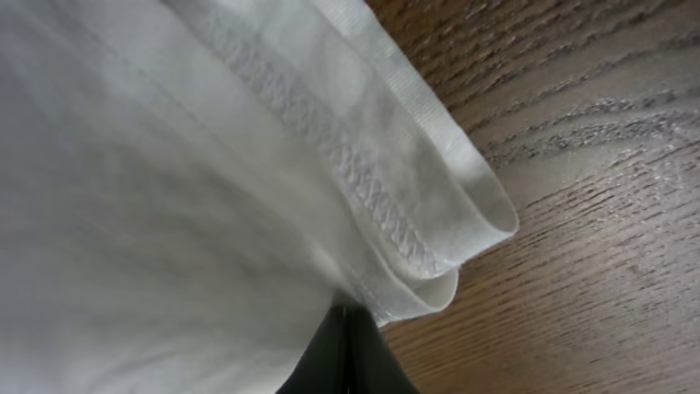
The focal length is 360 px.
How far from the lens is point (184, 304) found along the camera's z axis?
99 millimetres

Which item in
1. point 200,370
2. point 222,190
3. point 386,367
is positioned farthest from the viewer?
point 200,370

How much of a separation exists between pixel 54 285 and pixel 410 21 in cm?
11.5

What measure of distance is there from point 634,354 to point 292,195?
0.338ft

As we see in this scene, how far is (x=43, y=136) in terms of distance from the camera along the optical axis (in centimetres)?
8.0

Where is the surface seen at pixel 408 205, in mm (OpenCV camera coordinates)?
(14, 2, 80)

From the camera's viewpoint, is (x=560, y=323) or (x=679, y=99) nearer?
(x=679, y=99)

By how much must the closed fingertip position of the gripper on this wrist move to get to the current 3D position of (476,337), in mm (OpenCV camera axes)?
(36, 4, 3)

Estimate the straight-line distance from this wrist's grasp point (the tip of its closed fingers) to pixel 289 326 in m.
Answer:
0.016

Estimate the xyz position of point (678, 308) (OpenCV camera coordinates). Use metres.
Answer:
(0.085, 0.029, 0.090)

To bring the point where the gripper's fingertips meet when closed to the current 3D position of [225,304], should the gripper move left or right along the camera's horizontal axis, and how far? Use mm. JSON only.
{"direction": "left", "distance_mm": 33}

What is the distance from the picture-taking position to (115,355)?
10.9 centimetres

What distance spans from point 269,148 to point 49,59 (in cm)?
4.9

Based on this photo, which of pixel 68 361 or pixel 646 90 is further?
pixel 68 361

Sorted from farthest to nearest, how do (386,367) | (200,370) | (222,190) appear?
(200,370)
(222,190)
(386,367)

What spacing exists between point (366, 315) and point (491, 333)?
0.122ft

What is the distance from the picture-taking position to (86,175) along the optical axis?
3.31 inches

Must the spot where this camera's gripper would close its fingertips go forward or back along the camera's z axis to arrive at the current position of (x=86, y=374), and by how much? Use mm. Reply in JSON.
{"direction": "forward", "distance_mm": 18}

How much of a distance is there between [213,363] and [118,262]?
42 mm

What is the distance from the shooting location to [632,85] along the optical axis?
69 millimetres

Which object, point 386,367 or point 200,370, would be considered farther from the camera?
point 200,370

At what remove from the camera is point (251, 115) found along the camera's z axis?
7.6 cm

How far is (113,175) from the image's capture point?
0.084 meters

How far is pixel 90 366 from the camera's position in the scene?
0.111m

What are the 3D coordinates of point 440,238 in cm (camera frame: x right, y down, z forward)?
(2.2, 1.0, 8.2)

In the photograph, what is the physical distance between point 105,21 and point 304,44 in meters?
0.040

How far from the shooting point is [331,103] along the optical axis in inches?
2.88
